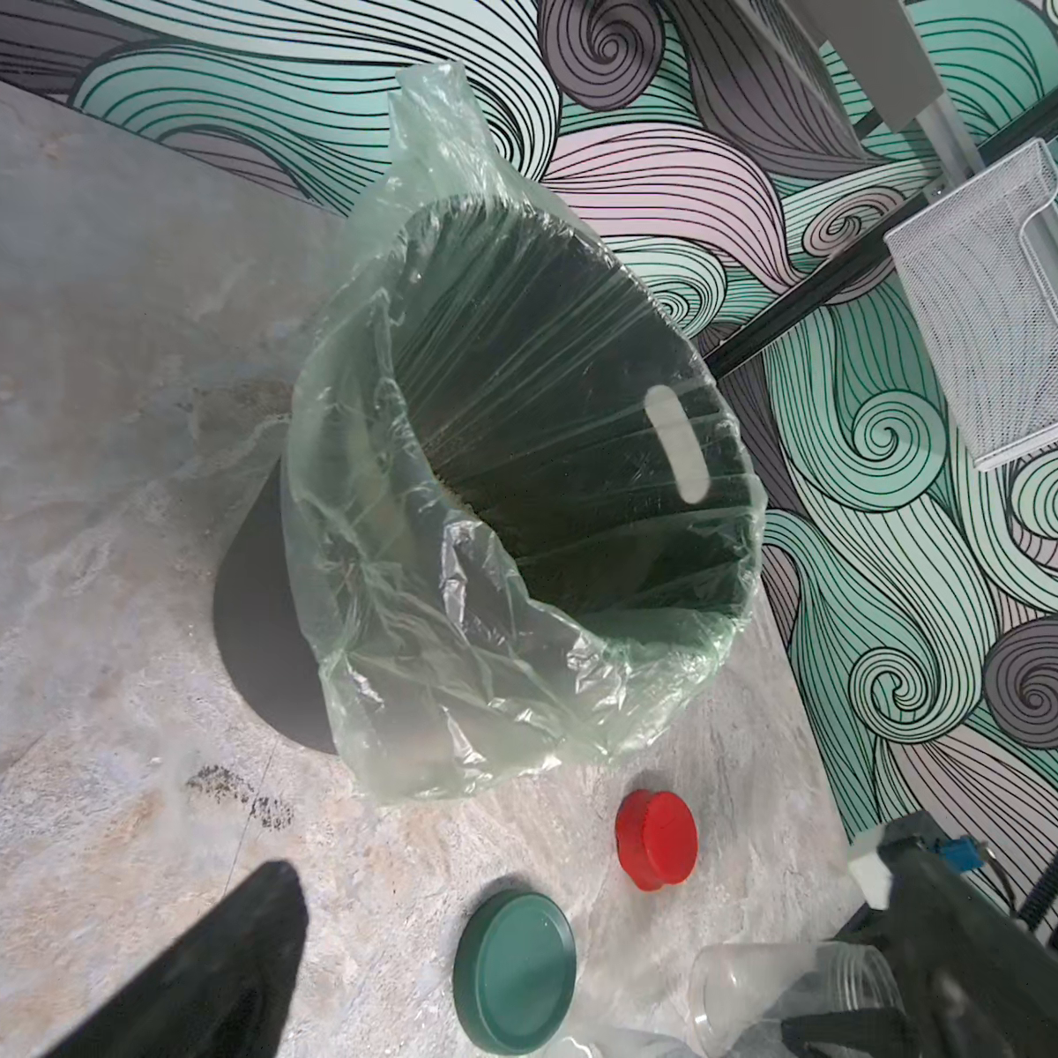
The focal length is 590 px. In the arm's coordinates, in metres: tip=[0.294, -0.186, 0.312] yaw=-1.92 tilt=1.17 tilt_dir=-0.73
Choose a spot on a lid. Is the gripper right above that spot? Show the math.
Lid: at (516, 957)
Spot straight below the gripper: (192, 916)
Error right in the picture ~ 0.181 m
Error up in the picture ~ -0.019 m
Picture right, in the arm's axes = (cos(yaw), sin(yaw)) = (cos(-1.92), sin(-1.92)) = (-0.342, -0.940)
Picture up, in the arm's axes = (-sin(yaw), cos(yaw)) = (0.940, -0.342)
Move = error right * picture right + error up * picture up = 0.181 * (-0.342, -0.940) + (-0.019) * (0.940, -0.342) = (-0.080, -0.164) m
Target = tip + move = (0.294, -0.186) + (-0.080, -0.164) = (0.214, -0.350) m
Length of the move = sqrt((-0.080)**2 + (-0.164)**2) = 0.182 m
Lined up (within 0.02 m)? 0.182 >= 0.02, so no
